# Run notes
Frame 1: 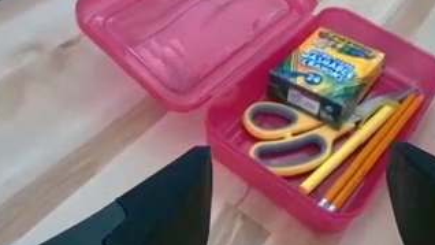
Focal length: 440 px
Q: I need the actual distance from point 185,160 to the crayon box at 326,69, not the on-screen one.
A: Roughly 31.2cm.
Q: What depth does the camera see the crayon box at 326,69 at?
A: 38.5cm or so.
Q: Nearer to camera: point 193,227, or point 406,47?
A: Point 193,227 is closest.
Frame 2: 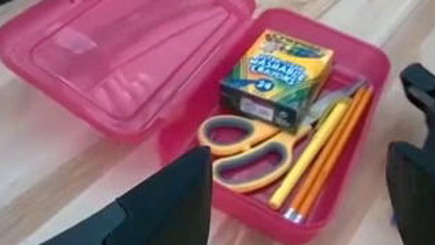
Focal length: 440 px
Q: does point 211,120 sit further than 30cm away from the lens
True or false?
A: true
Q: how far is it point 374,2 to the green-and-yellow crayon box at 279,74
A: approx 24.1cm
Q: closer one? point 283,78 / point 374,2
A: Point 283,78, by the look of it.
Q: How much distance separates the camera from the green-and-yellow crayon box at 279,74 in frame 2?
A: Looks like 38.4cm.
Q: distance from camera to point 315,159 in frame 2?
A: Point 315,159 in frame 2 sits about 37.1cm away.
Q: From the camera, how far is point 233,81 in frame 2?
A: I'd say 38.0cm.
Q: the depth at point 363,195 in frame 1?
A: About 35.2cm.
